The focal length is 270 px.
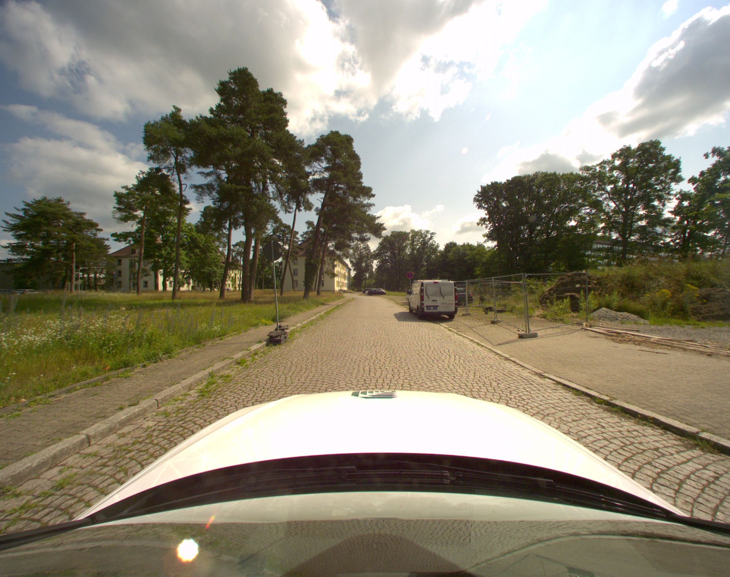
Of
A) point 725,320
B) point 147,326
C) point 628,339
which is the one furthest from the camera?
point 725,320

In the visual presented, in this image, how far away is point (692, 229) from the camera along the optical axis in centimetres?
3958

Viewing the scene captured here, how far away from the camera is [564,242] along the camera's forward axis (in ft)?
181

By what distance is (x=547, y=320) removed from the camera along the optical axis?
11.8 metres

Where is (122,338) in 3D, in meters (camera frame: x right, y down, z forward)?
(-4.90, 1.01, 5.41)

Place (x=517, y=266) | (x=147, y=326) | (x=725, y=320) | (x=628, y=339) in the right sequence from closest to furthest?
1. (x=147, y=326)
2. (x=628, y=339)
3. (x=725, y=320)
4. (x=517, y=266)

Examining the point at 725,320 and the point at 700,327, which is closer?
the point at 700,327

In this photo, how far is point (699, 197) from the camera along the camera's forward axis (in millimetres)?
40219

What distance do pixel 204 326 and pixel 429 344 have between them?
6251mm

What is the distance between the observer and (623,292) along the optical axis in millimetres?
13886

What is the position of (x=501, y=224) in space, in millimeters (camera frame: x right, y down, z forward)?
(31517, -14705, 65538)

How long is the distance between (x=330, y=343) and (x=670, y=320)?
13824 millimetres

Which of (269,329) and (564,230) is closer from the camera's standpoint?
(269,329)

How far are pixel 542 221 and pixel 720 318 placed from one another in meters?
50.1

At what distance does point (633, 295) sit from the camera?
44.6 feet

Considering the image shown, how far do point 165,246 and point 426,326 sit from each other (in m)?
54.4

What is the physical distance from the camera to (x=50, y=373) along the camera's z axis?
405cm

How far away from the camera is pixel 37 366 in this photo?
400cm

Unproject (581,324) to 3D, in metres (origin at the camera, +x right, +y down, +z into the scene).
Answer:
(8.00, 1.42, 10.35)

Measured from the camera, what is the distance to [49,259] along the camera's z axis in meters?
39.6

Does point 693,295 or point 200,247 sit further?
point 200,247

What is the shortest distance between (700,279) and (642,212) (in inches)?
2082

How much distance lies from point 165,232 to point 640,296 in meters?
63.5
